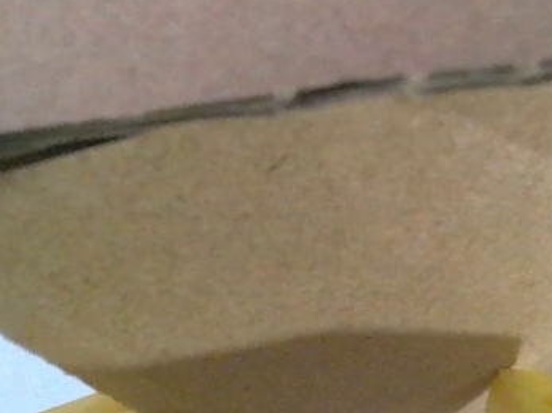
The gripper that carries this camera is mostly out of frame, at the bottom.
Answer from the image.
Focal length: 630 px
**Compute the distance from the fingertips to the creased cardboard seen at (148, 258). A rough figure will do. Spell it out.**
five centimetres

